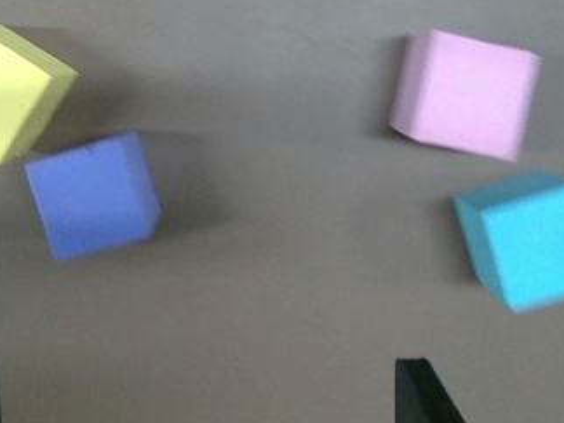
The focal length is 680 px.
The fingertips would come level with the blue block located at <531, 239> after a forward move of 22 cm.
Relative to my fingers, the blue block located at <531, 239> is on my right.
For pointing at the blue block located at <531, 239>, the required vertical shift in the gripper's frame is down.
